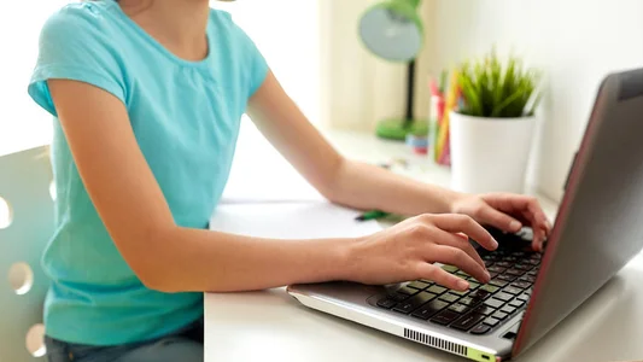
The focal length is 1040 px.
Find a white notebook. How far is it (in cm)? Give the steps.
Pixel: (291, 221)
Edge pixels: (212, 217), (381, 226)
Apparent size = sqrt((381 - 212)**2 + (226 - 217)**2) = 169 px
Real size ~ 21.4 cm
Distance from the camera = focal length * real size / apparent size = 1040 * 21.4 / 169 = 131.7 cm
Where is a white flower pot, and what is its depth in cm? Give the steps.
Pixel: (490, 152)
Edge pixels: (451, 161), (531, 144)
Apparent size = sqrt((531 - 451)**2 + (161 - 144)**2) = 82 px
Real size ~ 11.3 cm
Distance from the camera = focal length * real size / apparent size = 1040 * 11.3 / 82 = 143.3 cm
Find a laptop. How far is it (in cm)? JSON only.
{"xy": [573, 244], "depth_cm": 90.9}
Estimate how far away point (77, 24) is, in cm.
111.5
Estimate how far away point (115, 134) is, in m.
1.08
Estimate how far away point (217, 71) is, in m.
1.31
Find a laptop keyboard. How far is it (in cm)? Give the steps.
Pixel: (478, 296)
Edge pixels: (378, 305), (537, 274)
Apparent size = sqrt((537 - 378)**2 + (305 - 274)**2) = 162 px
Real size ~ 16.1 cm
Distance from the camera = focal length * real size / apparent size = 1040 * 16.1 / 162 = 103.4 cm
